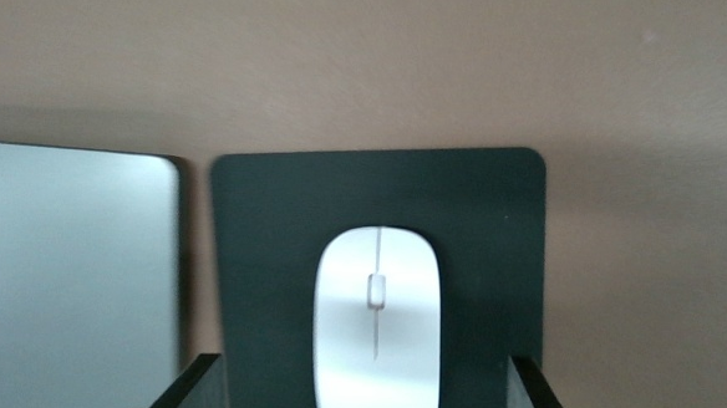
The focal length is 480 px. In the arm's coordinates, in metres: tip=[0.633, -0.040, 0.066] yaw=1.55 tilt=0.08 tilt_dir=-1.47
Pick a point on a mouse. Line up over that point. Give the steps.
Mouse: at (376, 337)
Spot straight below the gripper: (384, 320)
Gap right in the image ≈ -0.004 m
Gap up in the image ≈ -0.008 m
Image right, in the arm's axes = (cos(yaw), sin(yaw)) = (cos(1.55), sin(1.55)) = (0.021, 1.000)
Image up, in the arm's axes = (-sin(yaw), cos(yaw)) = (-1.000, 0.021)
Move = gap right * image right + gap up * image up = -0.004 * (0.021, 1.000) + (-0.008) * (-1.000, 0.021) = (0.008, -0.004) m
Target = tip + move = (0.633, -0.040) + (0.008, -0.004) = (0.641, -0.044) m
Length of the move = sqrt(0.008^2 + (-0.004)^2) = 0.009 m
Lined up before the move (within 0.02 m)? 0.009 < 0.02, so yes
